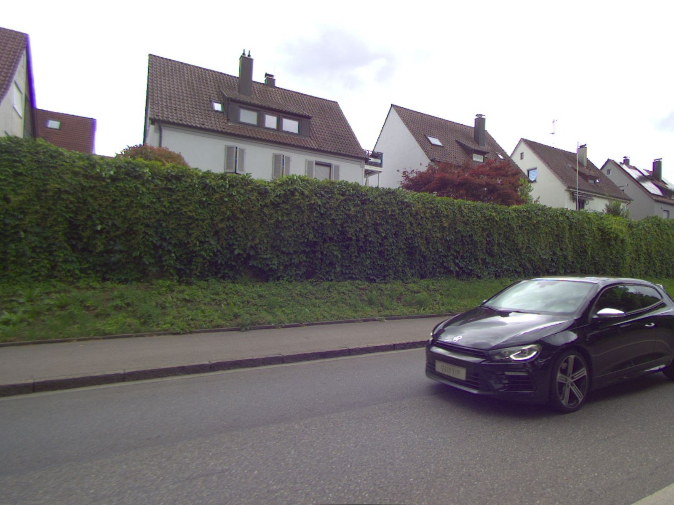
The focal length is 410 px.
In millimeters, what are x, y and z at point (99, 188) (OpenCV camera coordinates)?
(-5395, -1397, 9854)

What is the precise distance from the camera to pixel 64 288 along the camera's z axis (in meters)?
9.19

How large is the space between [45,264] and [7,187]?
5.35ft

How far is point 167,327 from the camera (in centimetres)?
829

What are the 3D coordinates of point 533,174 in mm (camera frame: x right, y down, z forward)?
(18179, -6884, 37185)

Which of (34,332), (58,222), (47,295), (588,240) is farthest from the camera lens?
(588,240)

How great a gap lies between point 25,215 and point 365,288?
7953mm

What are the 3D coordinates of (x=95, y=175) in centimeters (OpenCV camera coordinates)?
(-548, -169, 988)

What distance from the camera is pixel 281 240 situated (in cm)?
1181

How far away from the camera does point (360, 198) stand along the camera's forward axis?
12.9 metres

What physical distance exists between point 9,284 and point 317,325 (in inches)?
245

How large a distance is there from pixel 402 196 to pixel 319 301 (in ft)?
16.0

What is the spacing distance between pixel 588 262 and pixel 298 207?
1350 cm

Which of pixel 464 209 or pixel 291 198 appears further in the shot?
pixel 464 209

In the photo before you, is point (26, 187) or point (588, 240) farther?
point (588, 240)

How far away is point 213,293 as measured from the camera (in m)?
9.91

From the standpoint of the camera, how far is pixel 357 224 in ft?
41.6

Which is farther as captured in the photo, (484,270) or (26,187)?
(484,270)

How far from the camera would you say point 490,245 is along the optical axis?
15.3 m

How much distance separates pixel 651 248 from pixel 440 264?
45.4ft

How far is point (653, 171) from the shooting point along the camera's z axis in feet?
155

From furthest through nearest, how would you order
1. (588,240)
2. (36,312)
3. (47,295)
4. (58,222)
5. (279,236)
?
(588,240) > (279,236) > (58,222) > (47,295) > (36,312)

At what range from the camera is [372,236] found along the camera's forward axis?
511 inches
